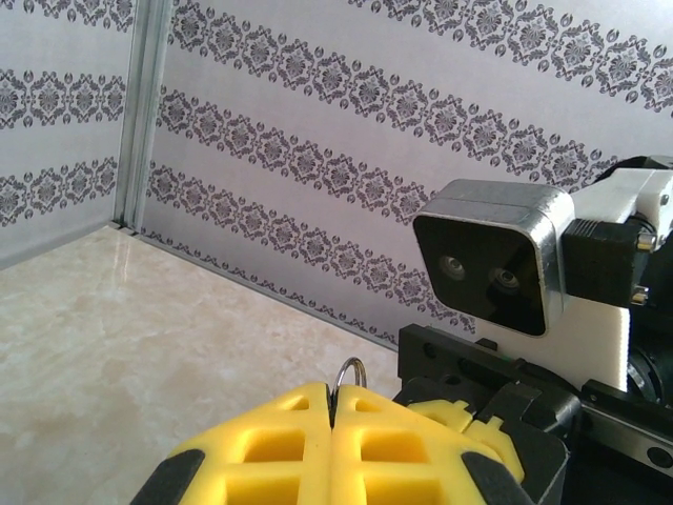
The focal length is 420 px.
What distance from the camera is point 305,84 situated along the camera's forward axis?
62.4 cm

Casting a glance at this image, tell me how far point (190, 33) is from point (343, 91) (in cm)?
25.8

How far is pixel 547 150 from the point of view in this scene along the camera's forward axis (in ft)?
1.884

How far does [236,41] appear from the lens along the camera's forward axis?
626 mm

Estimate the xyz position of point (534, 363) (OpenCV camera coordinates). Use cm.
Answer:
(7.5, 3.9, 15.1)

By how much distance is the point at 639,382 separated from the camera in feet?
0.530

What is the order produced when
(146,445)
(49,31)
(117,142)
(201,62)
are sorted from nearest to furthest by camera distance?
(146,445)
(49,31)
(201,62)
(117,142)

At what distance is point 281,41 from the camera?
610mm

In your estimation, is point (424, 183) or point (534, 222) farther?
point (424, 183)

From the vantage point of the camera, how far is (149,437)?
395 millimetres

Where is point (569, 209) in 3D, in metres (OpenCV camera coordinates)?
(0.066, -0.013, 0.113)

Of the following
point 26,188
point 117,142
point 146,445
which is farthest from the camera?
point 117,142

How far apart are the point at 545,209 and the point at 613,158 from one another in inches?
22.40

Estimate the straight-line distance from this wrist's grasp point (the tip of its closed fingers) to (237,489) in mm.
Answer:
37

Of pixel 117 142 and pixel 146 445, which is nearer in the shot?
pixel 146 445

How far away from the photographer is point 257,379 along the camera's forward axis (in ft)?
1.658

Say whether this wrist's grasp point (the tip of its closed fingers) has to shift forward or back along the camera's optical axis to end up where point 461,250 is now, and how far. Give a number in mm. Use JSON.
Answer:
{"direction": "forward", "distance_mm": 32}

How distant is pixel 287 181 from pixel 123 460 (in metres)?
0.458

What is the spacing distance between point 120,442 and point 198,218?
44.7cm

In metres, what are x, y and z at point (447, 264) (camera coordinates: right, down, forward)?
(0.038, 0.003, 0.134)

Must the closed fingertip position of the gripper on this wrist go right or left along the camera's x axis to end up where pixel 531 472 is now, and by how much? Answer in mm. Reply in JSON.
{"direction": "right", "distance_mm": 53}

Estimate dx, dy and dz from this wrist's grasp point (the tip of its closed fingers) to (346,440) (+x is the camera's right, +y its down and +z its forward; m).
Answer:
(0.002, -0.004, -0.026)

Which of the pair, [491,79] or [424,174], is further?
[424,174]

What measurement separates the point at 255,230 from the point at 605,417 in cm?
65.2

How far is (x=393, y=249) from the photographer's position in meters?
0.683

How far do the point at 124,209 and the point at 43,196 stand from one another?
169mm

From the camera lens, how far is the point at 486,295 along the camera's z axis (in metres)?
0.131
